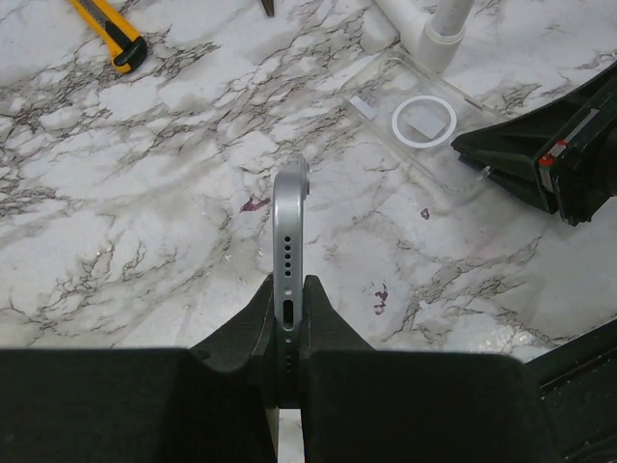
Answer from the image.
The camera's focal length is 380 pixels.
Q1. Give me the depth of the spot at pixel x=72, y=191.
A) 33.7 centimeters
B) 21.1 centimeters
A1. A

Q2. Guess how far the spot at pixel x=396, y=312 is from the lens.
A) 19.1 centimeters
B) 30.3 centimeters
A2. B

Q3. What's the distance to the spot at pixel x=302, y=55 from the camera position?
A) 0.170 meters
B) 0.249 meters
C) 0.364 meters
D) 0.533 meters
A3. C

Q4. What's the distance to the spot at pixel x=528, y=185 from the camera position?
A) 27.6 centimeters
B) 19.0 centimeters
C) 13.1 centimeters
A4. A

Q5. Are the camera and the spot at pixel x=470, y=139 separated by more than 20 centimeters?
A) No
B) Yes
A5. B

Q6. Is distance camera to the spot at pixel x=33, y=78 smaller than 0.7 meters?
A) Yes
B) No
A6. A

